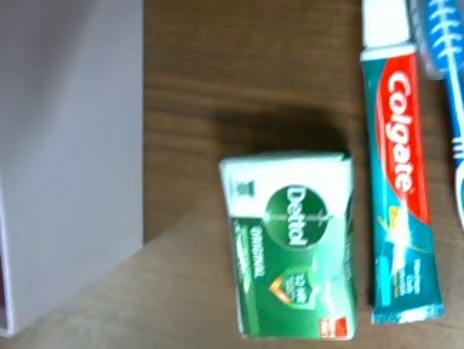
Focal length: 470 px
The camera sees the green soap box at a depth of 20.1 cm.
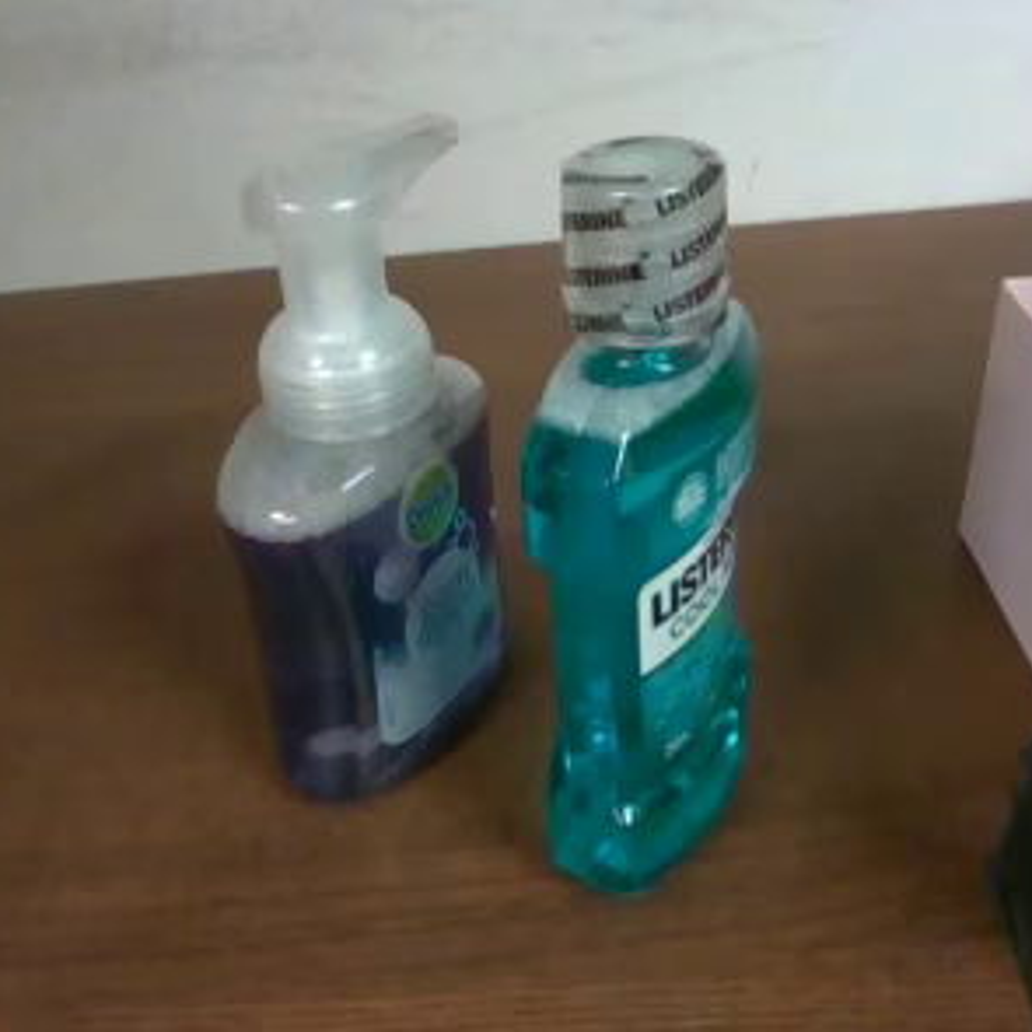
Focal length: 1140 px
The camera sees the teal mouthwash bottle at a depth of 22.1 cm.
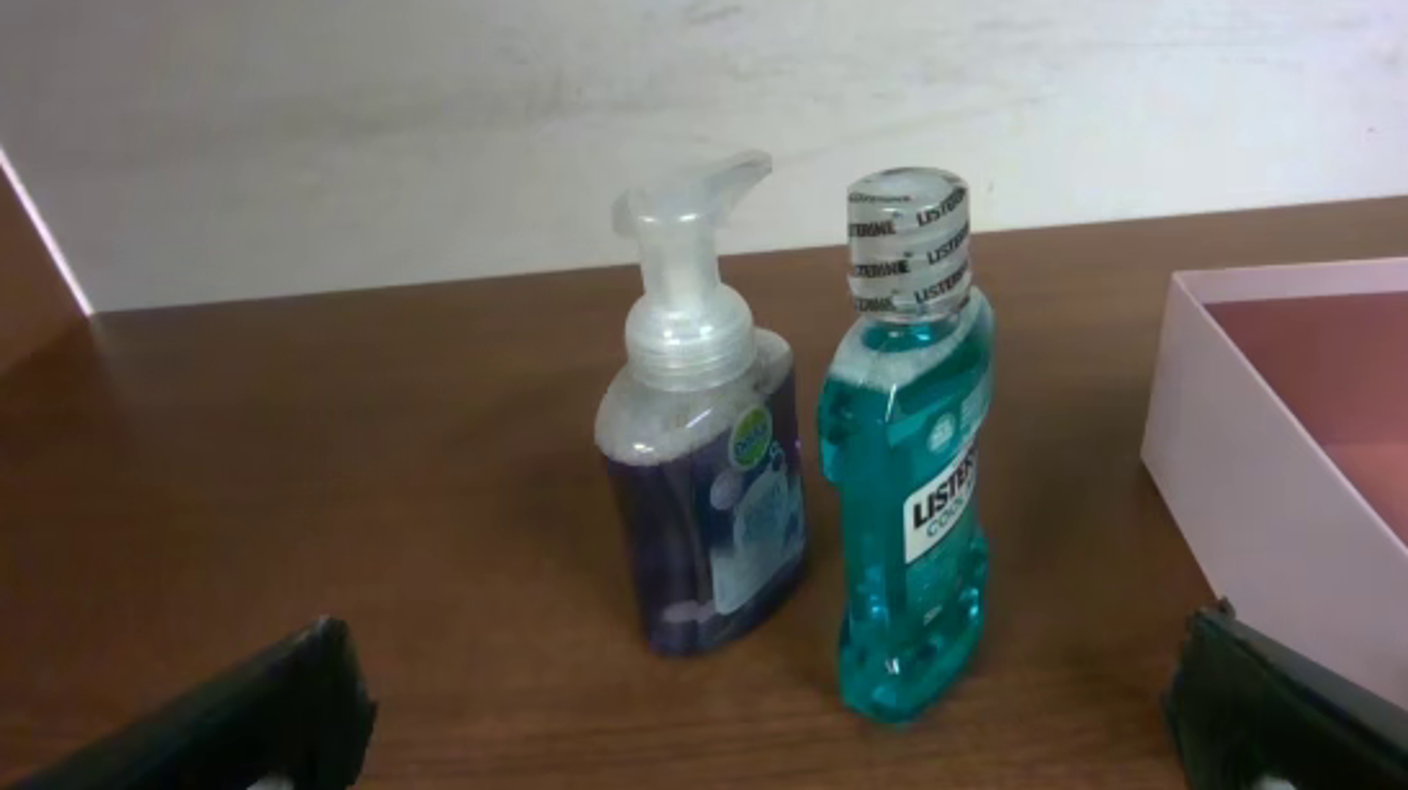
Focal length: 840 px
The camera sees the mouthwash bottle at a depth of 21.7 cm.
